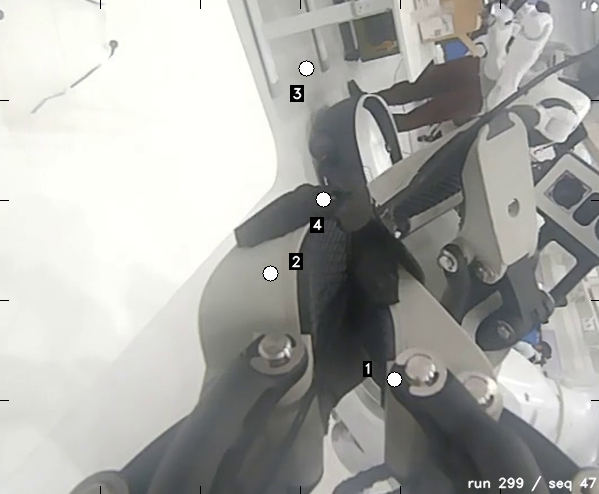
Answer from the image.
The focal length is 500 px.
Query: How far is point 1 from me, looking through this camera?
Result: 9.1 centimetres.
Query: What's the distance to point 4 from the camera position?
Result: 12.5 centimetres.
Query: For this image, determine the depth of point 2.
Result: 11.2 centimetres.
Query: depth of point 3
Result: 245.1 centimetres.
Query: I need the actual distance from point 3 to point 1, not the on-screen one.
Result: 252.2 centimetres.
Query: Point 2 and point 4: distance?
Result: 2.5 centimetres.
